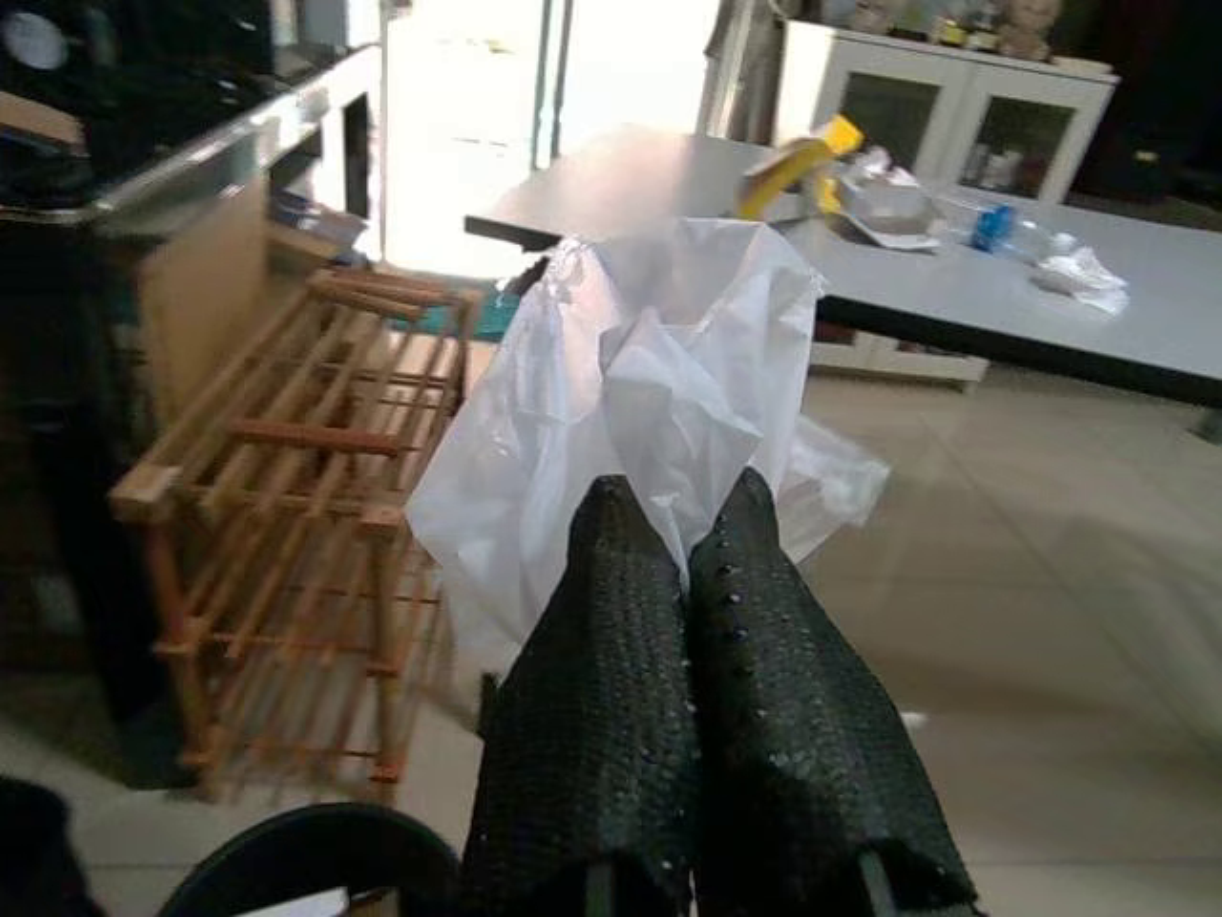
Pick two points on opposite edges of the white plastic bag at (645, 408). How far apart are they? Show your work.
Actual size ~ 7.4 cm
Endpoints: (407, 512), (810, 337)
Apparent size = sqrt((810 - 407)**2 + (512 - 337)**2) = 439 px
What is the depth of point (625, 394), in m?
0.087
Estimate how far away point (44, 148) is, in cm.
62.6
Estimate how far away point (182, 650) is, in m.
0.727
